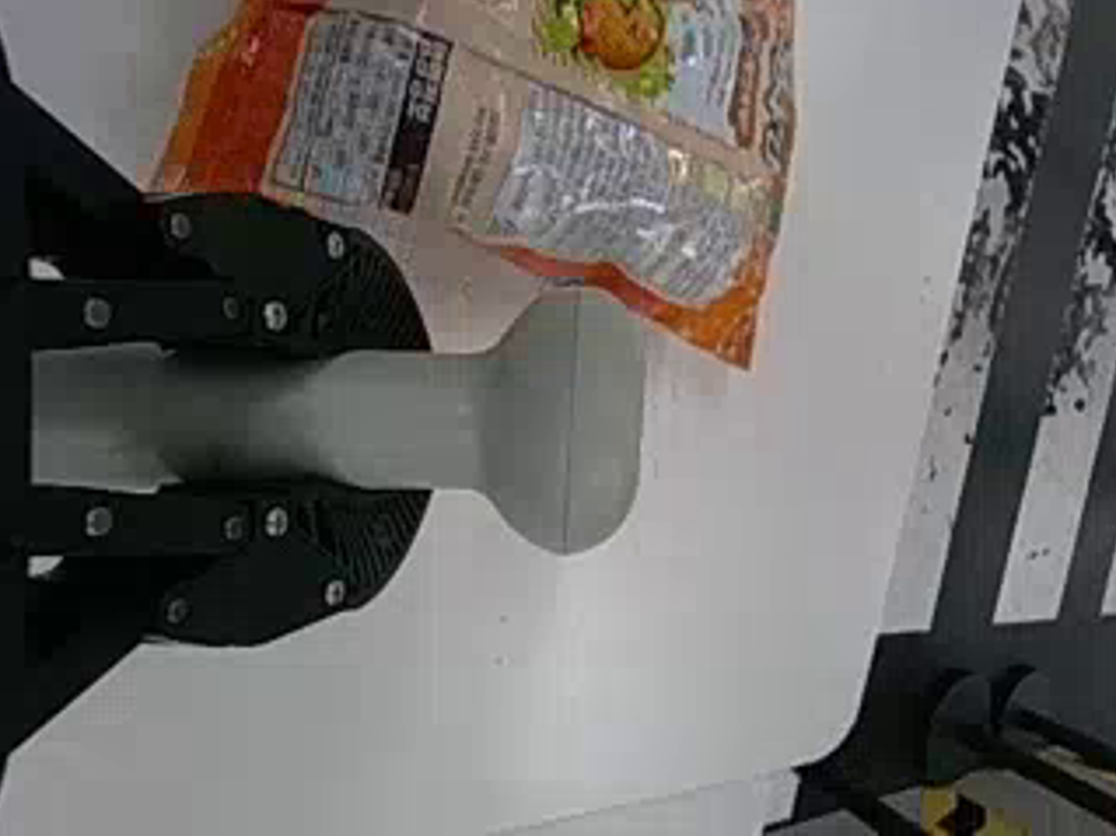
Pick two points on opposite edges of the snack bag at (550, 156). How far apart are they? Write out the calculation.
Real span ~ 21.4 cm
Opposite edges: (204, 51), (779, 226)
Span in the image = sqrt((779 - 204)**2 + (226 - 51)**2) = 601 px
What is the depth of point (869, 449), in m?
0.476
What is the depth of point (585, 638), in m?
0.368
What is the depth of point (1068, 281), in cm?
211.2
